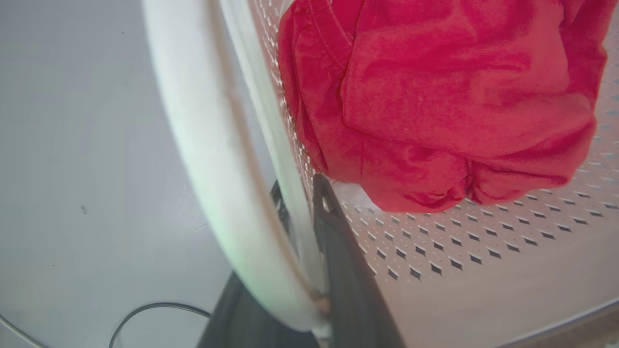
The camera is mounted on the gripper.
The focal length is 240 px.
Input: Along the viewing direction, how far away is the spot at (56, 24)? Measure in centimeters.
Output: 30.3 centimeters
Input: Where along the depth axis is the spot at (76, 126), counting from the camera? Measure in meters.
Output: 0.308 meters
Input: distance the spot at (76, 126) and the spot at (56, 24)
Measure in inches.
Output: 5.8 inches
